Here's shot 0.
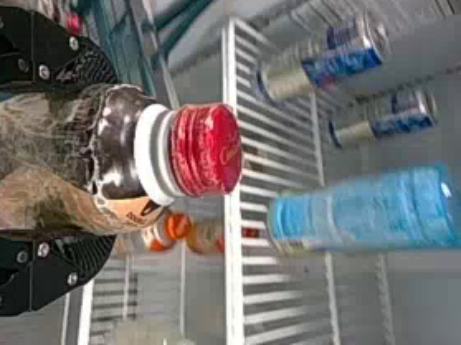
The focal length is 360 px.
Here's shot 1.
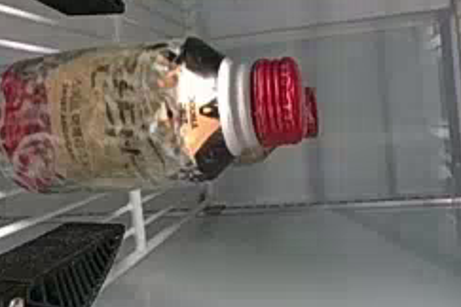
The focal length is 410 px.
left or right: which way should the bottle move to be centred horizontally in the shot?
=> right
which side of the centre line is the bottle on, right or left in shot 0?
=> right
